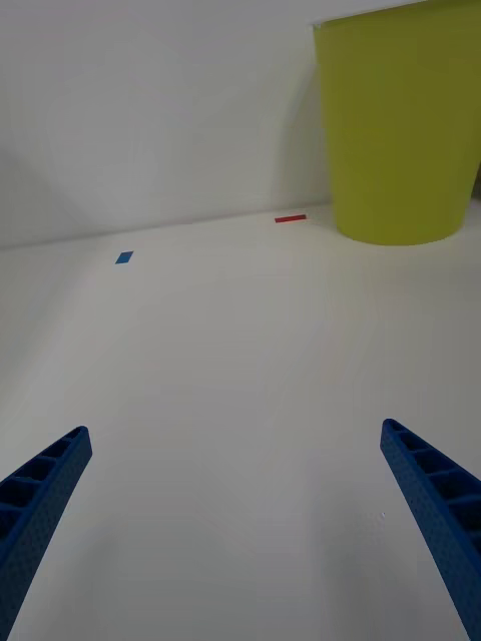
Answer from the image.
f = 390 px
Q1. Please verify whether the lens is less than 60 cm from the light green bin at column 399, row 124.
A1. Yes.

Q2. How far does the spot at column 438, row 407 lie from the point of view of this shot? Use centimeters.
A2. 26.4 cm.

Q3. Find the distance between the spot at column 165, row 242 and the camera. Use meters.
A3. 0.588 m.

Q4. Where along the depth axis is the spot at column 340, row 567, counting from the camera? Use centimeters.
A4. 19.4 cm.

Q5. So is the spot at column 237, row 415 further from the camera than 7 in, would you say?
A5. Yes.

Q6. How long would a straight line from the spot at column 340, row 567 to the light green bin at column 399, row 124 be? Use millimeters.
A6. 377 mm.

